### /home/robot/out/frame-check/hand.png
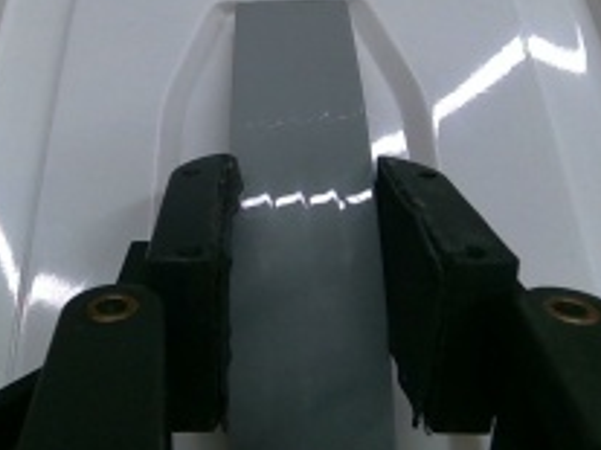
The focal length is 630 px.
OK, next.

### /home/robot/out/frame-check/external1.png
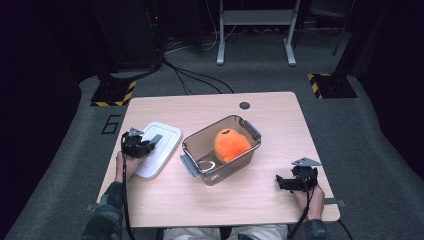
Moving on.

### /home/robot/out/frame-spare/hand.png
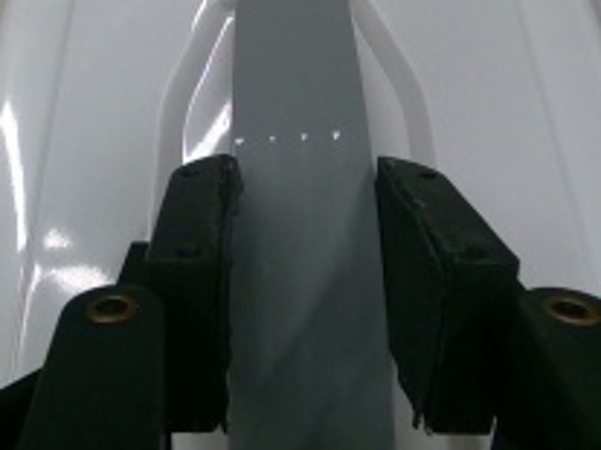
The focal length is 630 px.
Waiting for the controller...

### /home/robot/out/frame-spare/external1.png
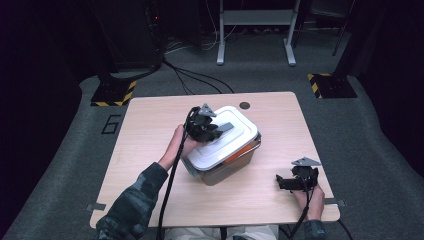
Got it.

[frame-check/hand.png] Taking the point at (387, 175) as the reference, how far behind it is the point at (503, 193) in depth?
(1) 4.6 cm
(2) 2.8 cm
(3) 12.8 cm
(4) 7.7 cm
1
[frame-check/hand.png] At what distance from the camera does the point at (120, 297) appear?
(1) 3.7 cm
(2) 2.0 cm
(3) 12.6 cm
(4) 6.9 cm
4
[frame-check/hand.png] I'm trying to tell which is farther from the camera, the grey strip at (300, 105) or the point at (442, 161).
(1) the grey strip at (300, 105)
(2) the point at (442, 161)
2
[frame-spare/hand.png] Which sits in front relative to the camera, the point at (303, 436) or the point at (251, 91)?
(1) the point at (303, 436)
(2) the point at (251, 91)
1
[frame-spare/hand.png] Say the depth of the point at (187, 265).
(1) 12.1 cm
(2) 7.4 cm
2
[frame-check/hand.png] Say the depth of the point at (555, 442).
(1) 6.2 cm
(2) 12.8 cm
1
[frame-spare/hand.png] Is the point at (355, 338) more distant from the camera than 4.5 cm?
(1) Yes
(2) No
1
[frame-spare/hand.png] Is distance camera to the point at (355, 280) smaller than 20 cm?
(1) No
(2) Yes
2
